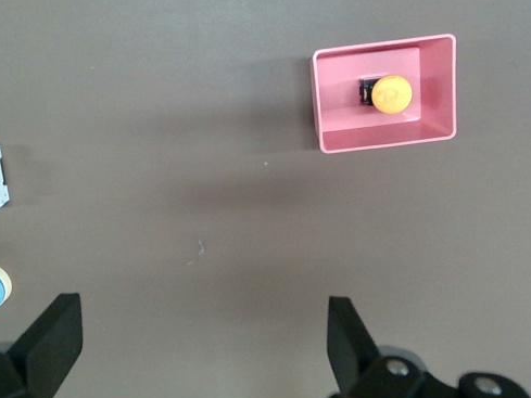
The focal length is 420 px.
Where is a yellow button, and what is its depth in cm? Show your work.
Position in the image: (391, 95)
Edge pixels: (371, 94), (412, 94)
Span in pixels = 412 - 371 = 41 px
Actual span ~ 4.0 cm
Distance = focal length * actual span / span in pixels = 420 * 4.0 / 41 = 41.0 cm
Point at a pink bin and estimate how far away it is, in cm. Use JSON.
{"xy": [348, 125], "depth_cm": 50.9}
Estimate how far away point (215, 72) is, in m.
0.496
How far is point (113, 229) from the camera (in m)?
0.542
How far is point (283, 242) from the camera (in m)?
0.544
